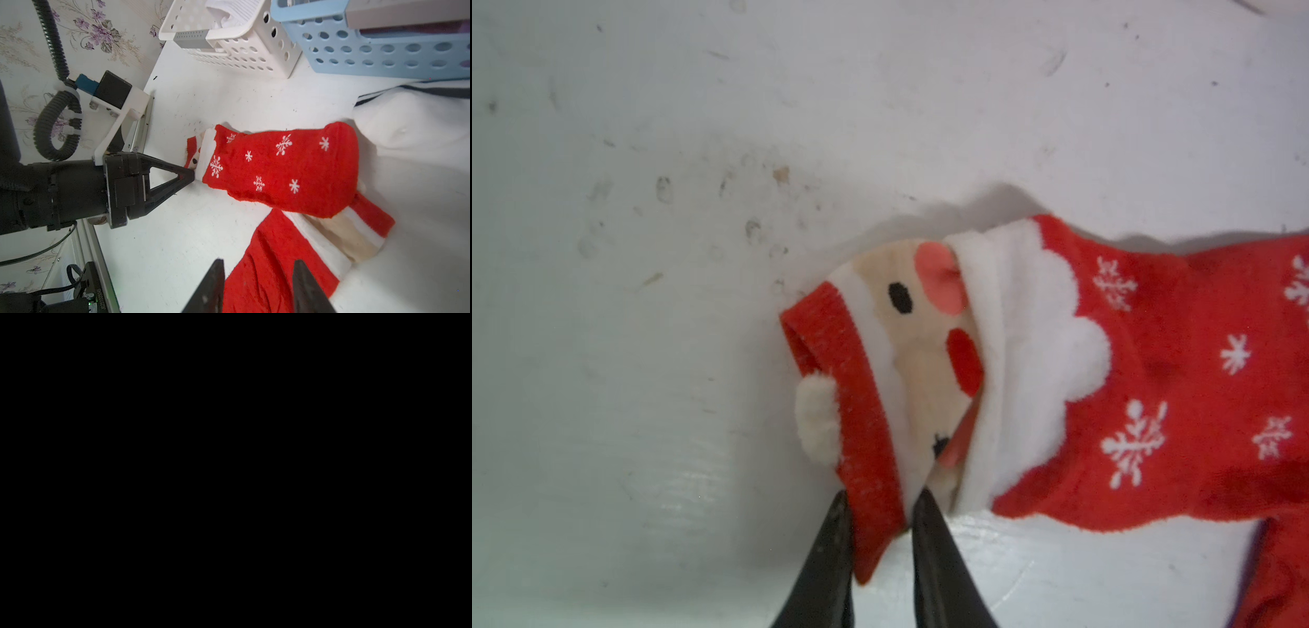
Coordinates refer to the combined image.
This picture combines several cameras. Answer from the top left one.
Relative to the gripper, the white sock at x=420, y=118 is on the right.
For a straight-on approach to the plain red sock at x=264, y=275, shift the end effector 0.7 cm to the right and 7.6 cm down.
The distance from the camera to the white sock at x=420, y=118 is 11.8 cm.
Looking down the gripper's axis, the fingertips are behind the plain red sock at x=264, y=275 by 5.0 cm.
